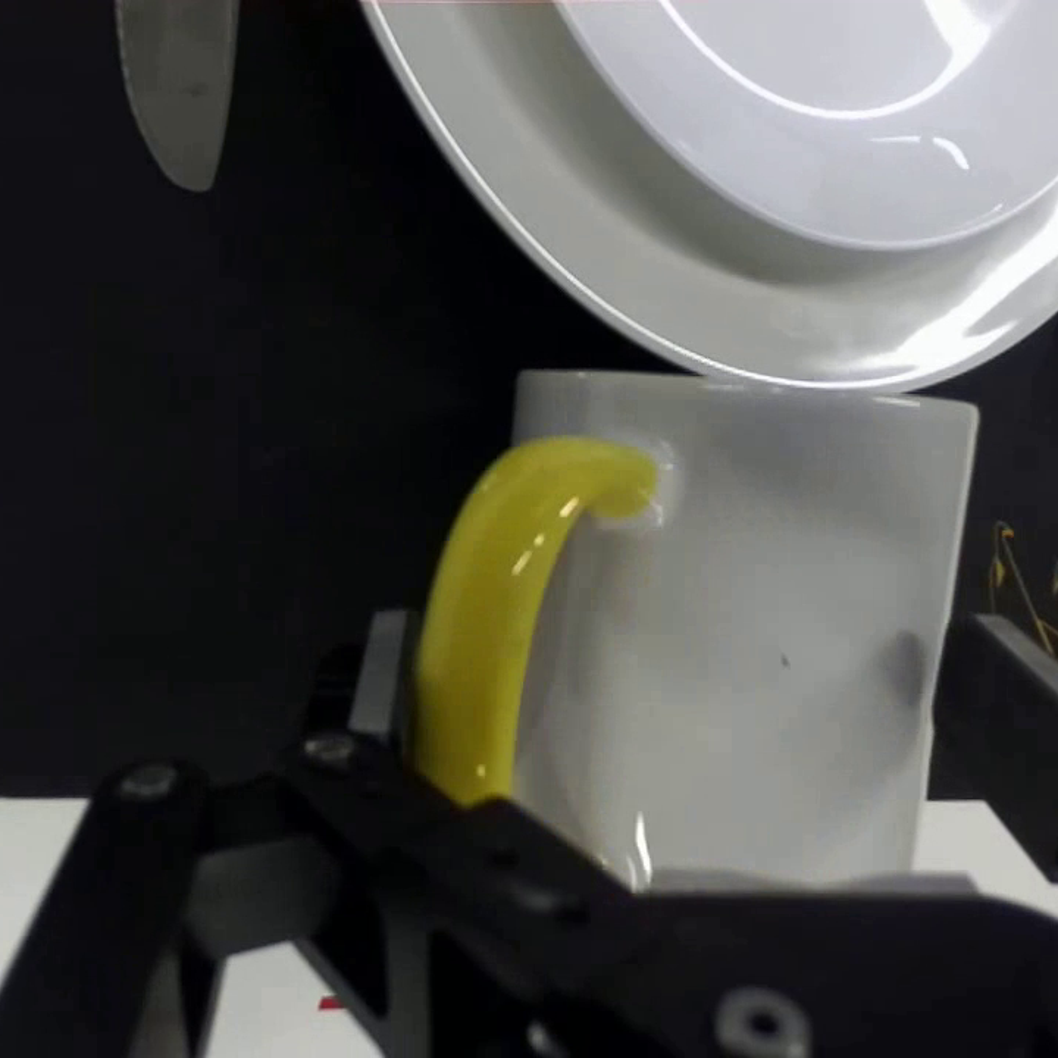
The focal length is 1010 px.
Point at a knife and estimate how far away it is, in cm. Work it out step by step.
Location: (199, 63)
Opposite edges: (128, 96), (229, 96)
Span in pixels = 229 − 128 = 101 px
True span ≈ 1.7 cm
Depth = focal length × true span / span in pixels = 1010 × 1.7 / 101 = 17.0 cm
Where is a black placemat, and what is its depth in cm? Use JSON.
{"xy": [115, 423], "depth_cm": 18.4}
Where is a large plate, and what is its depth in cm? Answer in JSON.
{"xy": [754, 303], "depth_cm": 20.9}
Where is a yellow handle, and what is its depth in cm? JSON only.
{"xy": [559, 475], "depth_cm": 15.4}
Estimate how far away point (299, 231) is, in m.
0.192
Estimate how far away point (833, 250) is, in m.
0.208
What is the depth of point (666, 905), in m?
0.086
